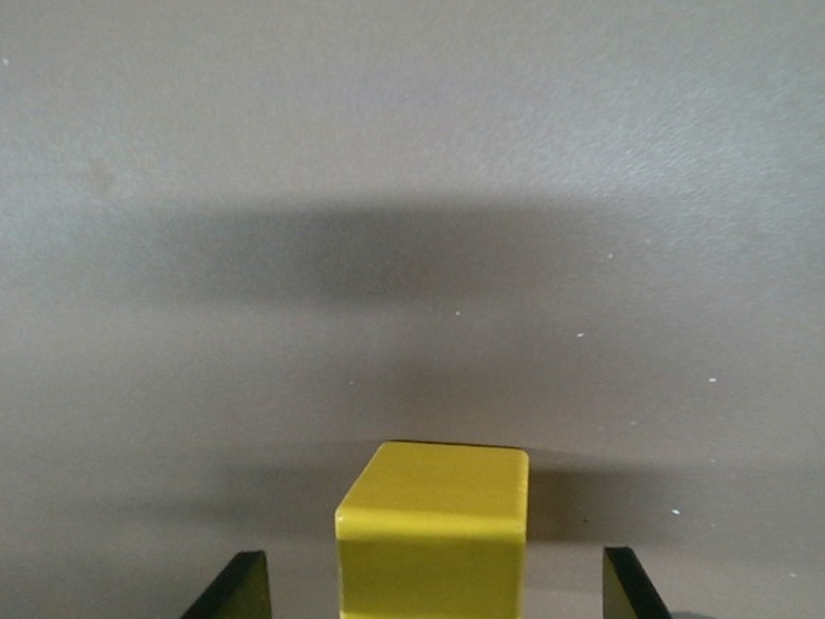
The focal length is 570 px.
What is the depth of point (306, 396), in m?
0.200
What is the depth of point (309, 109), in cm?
17.7
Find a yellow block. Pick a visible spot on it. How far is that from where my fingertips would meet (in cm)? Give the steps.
Where the fingertips would meet: at (436, 562), depth ≈ 16.4 cm
Yellow block: at (433, 515), depth ≈ 15.3 cm
Ahead = object depth − fingertip depth = 15.3 − 16.4 = -1.1 cm
Right of the fingertips ≈ 0.0 cm
Down from the fingertips ≈ -1.7 cm
Distance = √(ahead² + right² + down²) = √((-1.1)² + 0.0² + (-1.7)²) = 2.0 cm
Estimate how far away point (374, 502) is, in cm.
15.8
